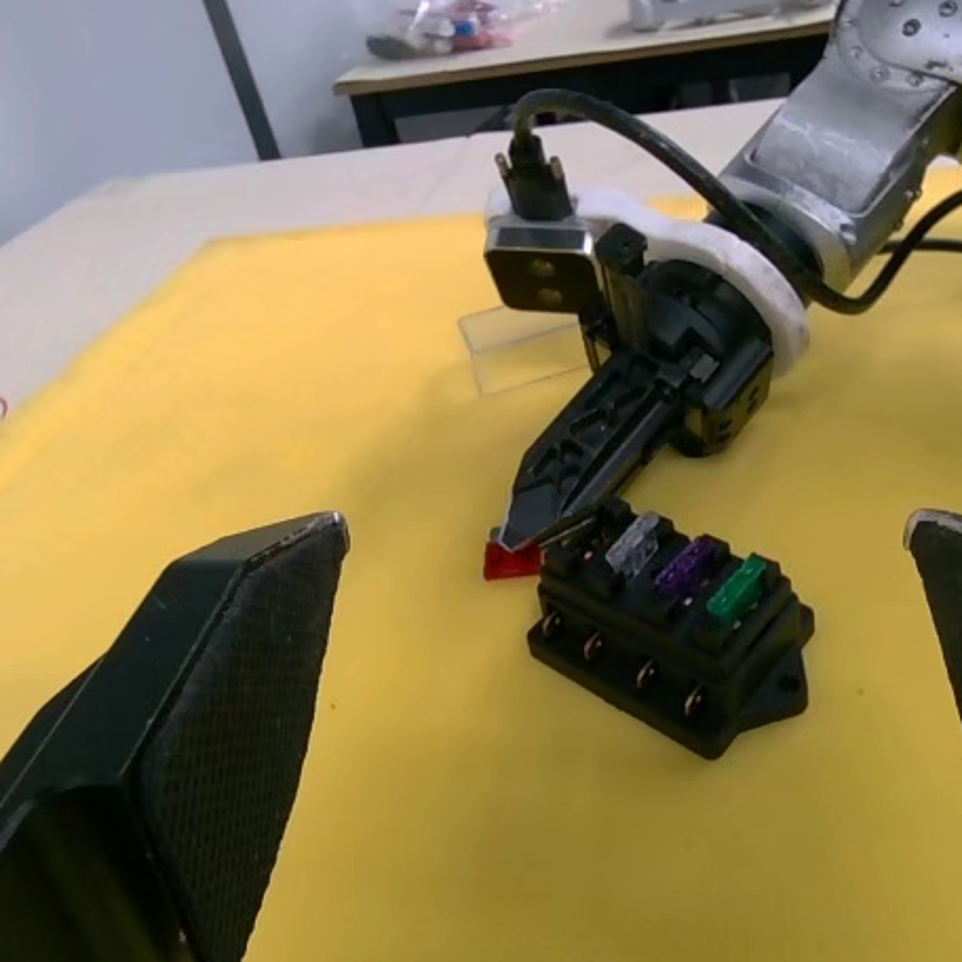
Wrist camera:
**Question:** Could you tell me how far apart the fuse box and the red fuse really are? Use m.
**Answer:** ~0.070 m

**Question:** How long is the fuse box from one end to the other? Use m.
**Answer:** ~0.071 m

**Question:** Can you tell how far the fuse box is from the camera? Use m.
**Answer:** ~0.192 m

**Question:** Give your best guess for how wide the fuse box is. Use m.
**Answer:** ~0.047 m

